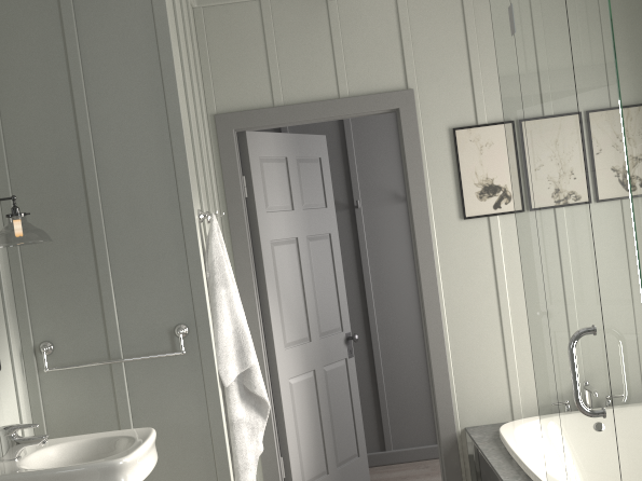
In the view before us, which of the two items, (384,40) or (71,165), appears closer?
(71,165)

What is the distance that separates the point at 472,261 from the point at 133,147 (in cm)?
188

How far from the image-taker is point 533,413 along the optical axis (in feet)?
15.8

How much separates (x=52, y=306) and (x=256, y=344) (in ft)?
4.18

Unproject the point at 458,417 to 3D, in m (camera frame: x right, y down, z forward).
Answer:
(0.70, 0.90, 4.81)

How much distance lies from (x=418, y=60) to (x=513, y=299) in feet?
4.24

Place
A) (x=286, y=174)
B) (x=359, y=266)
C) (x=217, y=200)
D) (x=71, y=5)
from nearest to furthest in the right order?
(x=71, y=5) < (x=217, y=200) < (x=286, y=174) < (x=359, y=266)

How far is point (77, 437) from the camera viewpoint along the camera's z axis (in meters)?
3.54

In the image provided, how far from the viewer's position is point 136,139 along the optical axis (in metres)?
3.81

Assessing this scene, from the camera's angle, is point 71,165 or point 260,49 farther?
point 260,49

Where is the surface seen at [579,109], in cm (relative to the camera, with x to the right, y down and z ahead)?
(60, -30, 223)

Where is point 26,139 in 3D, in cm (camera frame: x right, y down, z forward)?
(-117, -40, 381)

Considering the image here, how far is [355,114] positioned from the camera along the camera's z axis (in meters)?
4.83

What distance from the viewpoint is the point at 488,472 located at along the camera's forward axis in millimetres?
4167

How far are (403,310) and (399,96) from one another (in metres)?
1.78

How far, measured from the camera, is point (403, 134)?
480 cm

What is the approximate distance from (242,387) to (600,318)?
6.69 ft

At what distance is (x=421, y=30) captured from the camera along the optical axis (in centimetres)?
481

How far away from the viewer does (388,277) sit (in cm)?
613

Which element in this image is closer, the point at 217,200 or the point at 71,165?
the point at 71,165

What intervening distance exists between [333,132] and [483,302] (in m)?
1.81

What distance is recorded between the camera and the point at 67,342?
381 cm

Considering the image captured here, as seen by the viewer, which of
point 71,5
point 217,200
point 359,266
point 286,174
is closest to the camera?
point 71,5
